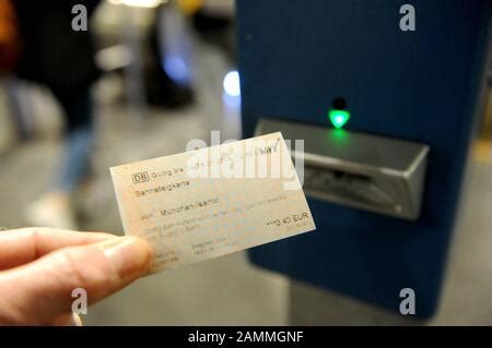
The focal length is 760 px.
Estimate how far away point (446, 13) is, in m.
0.373
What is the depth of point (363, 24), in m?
0.392
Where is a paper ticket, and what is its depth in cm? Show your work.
Location: (213, 201)
Opposite edges: (119, 212), (301, 188)
Size in pixels = √((301 − 119)² + (212 − 188)²) = 184 px
True size ≈ 8.5 cm
Distance = focal length × true size ÷ size in pixels = 760 × 8.5 ÷ 184 = 35.1 cm
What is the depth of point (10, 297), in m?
0.331
